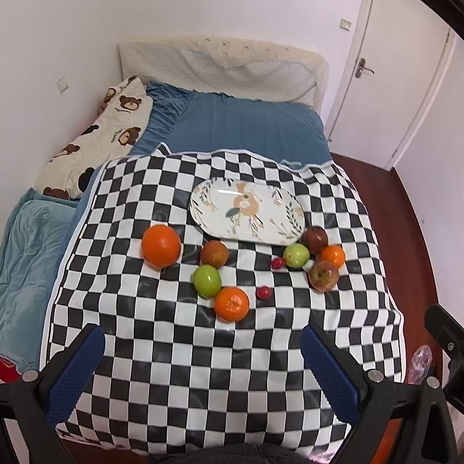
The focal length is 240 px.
### Suppose the small tangerine at pixel (332, 256) gets packed so it sits right over the green apple at pixel (206, 281). In the photo, does the small tangerine at pixel (332, 256) move left or right?
left

### Scanning the photo from the right edge inward, does the dark red apple at pixel (314, 240) show up earlier than the large orange at pixel (161, 246)?
yes

### Would a hand coming straight in from the right edge of the frame pass the large orange at pixel (161, 246)'s horizontal position before reaching the red-green apple at pixel (323, 276)'s?
no

### Looking from the camera, on which side of the reddish-brown apple at pixel (214, 253) would you fail to find the small tangerine at pixel (332, 256), left or right?
left

